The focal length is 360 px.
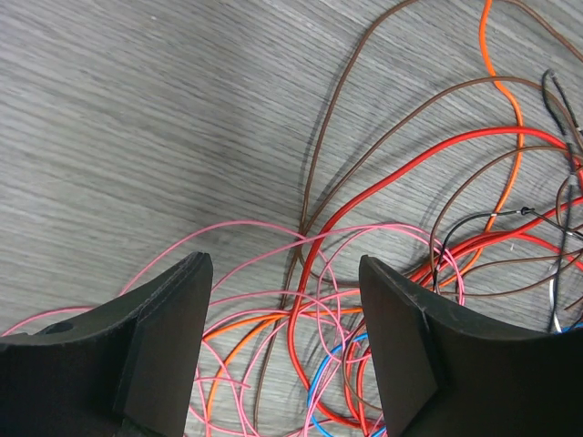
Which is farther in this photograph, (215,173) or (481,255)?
(481,255)

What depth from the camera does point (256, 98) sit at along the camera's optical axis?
0.144m

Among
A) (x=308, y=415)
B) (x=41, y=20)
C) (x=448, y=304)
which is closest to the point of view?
(x=448, y=304)

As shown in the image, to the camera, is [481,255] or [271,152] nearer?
[271,152]

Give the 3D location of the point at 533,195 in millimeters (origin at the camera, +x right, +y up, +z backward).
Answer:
(129, 13, -189)

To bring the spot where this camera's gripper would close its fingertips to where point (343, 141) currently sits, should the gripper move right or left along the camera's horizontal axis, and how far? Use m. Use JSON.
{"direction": "right", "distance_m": 0.026}

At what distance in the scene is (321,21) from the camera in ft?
0.462

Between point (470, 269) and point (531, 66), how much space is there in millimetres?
105

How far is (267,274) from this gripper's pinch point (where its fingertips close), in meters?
0.023

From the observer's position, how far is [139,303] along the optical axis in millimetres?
91

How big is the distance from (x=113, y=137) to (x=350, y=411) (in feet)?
0.614

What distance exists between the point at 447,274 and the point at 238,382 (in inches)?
4.90

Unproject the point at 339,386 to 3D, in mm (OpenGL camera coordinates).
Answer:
(26, -93, -200)

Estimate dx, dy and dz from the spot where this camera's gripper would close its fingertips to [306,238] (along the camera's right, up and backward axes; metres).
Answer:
(0.010, 0.010, -0.008)

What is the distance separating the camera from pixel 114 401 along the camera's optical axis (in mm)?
68

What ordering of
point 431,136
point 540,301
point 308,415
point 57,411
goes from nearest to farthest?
point 57,411 < point 431,136 < point 308,415 < point 540,301

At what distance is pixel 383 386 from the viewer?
11.3cm

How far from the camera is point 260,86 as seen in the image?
143 mm

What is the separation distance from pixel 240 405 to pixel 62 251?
115 millimetres

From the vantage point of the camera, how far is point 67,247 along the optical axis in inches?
5.75

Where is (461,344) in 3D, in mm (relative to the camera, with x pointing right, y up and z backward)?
(30, -22, -63)

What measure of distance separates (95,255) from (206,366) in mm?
76

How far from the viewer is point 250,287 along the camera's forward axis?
6.67 inches

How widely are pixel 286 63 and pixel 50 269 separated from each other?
129 mm

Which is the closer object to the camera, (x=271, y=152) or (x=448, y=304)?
(x=448, y=304)

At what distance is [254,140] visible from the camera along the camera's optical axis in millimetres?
149

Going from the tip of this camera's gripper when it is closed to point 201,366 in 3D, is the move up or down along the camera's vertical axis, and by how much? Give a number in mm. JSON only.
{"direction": "down", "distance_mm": 54}
